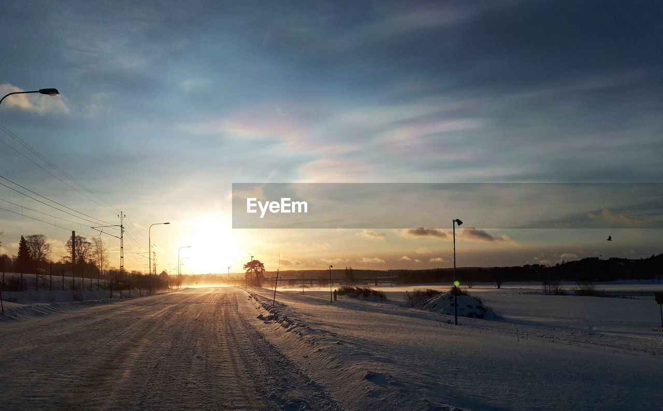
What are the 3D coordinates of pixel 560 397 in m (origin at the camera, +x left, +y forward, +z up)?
(-4.34, 8.35, -3.64)

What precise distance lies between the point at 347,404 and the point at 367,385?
91 cm

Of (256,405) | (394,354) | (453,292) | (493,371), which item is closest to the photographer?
(256,405)

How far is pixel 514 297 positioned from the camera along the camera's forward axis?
71.4 meters

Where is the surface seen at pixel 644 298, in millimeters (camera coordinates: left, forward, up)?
(-45255, 63625, -13400)

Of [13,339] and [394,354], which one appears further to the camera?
[13,339]

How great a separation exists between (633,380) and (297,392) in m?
8.11

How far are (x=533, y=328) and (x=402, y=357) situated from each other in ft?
70.3

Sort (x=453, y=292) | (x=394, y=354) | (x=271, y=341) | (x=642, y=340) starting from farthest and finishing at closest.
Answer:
1. (x=453, y=292)
2. (x=642, y=340)
3. (x=271, y=341)
4. (x=394, y=354)

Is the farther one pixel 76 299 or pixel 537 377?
pixel 76 299

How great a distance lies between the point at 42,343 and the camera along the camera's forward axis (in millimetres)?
15008

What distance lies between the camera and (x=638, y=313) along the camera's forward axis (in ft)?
132

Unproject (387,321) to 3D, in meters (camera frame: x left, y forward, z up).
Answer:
(-3.40, 26.59, -7.01)

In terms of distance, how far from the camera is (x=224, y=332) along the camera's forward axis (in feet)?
59.4

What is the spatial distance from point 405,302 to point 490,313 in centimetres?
1705

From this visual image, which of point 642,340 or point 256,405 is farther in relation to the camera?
point 642,340

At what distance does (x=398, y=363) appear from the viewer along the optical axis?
11.3 meters

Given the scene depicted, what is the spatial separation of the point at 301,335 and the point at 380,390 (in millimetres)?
8714

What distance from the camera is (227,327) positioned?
20.1 meters

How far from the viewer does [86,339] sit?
52.4 ft

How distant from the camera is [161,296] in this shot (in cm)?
6600

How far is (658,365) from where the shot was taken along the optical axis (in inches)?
530

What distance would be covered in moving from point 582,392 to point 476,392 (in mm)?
2277
